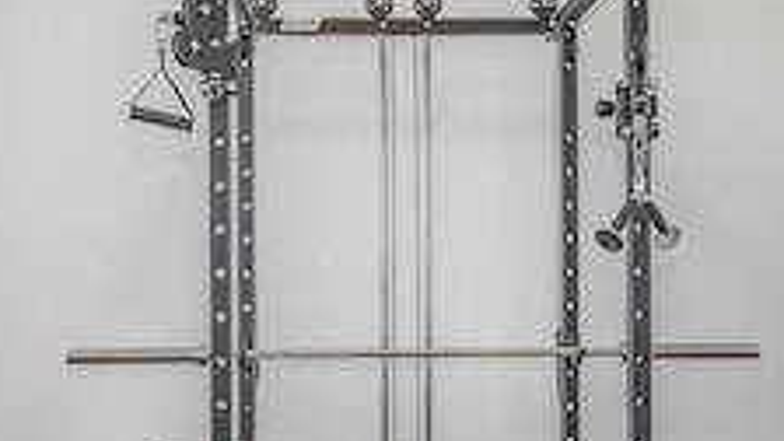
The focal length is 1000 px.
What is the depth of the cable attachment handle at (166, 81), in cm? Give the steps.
Opposite edges: (161, 14), (184, 132)
True span ≈ 32.0 cm
Span in pixels = √((184 - 161)² + (132 - 14)²) = 120 px
Distance = focal length · true span / span in pixels = 1000 · 32.0 / 120 = 266.7 cm
